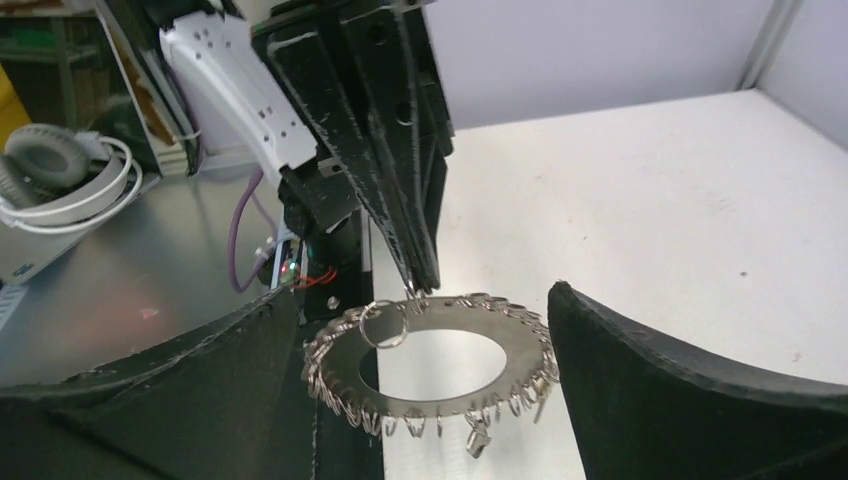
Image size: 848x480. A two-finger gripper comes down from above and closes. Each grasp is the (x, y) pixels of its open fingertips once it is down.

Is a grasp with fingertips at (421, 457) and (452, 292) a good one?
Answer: Yes

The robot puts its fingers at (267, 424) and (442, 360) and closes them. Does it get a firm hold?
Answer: Yes

